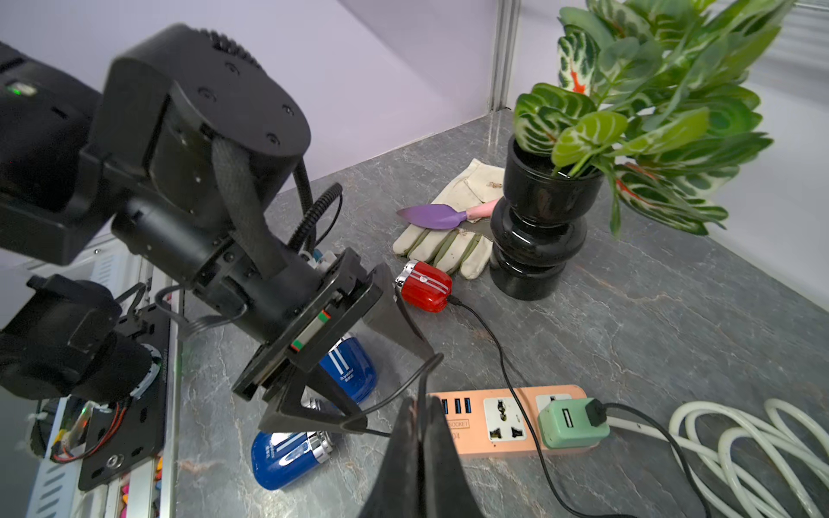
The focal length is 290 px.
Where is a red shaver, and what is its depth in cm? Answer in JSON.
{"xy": [427, 287], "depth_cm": 36.3}
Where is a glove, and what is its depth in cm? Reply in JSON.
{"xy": [449, 251], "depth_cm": 42.8}
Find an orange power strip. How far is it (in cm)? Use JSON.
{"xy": [507, 419], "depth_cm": 26.8}
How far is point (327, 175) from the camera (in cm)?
61.1
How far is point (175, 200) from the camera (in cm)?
12.9
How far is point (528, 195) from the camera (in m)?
0.27
